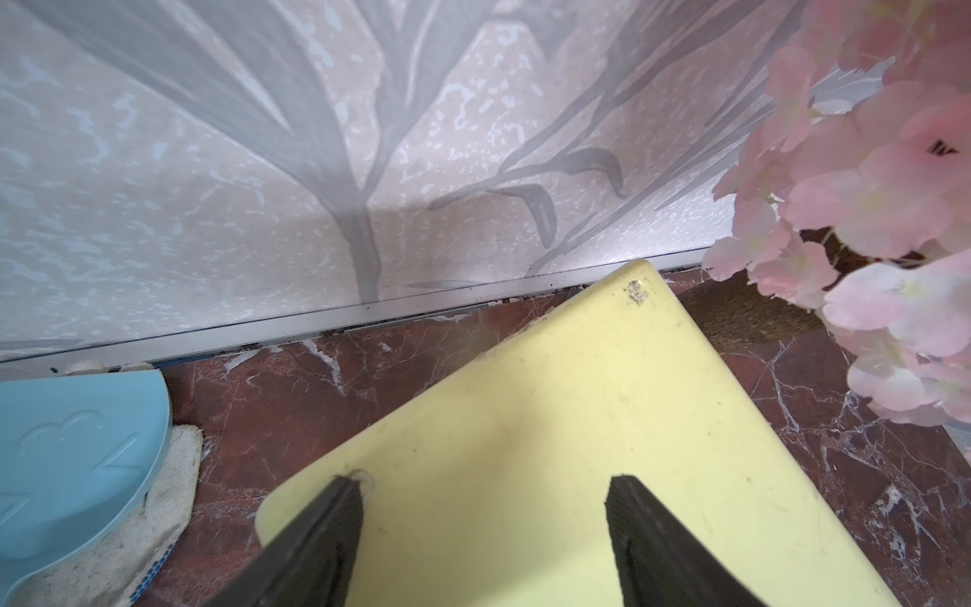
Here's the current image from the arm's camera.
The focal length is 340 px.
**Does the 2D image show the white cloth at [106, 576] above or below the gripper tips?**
below

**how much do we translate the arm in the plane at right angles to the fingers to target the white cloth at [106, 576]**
left 26.4 cm, down 18.0 cm

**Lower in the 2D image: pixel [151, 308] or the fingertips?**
the fingertips

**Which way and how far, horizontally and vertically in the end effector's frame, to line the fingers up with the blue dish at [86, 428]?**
left 31.0 cm, down 11.4 cm

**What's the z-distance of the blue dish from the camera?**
approx. 26.4 cm

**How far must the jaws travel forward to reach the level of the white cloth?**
approx. 6.8 cm

